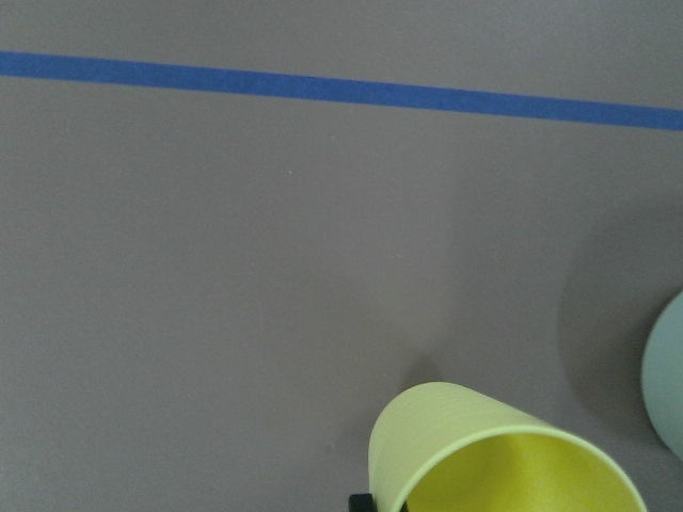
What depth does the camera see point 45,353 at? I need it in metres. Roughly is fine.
The depth is 0.21 metres.
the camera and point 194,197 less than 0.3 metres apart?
yes
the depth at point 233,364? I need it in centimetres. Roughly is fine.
Around 21 centimetres.
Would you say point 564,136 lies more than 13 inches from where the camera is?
no
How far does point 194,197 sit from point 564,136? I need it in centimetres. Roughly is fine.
Around 17 centimetres, point to point.
